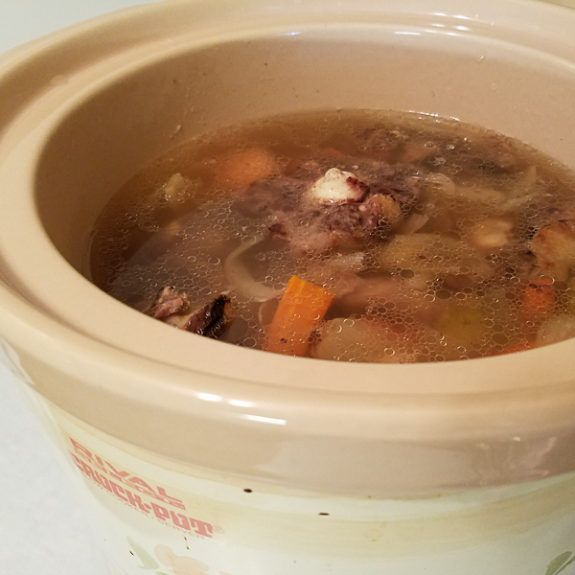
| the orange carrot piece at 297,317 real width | 1.5 cm |
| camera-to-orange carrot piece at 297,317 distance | 28.4 cm |
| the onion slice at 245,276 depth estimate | 30.4 cm |
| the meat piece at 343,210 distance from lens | 32.9 cm |
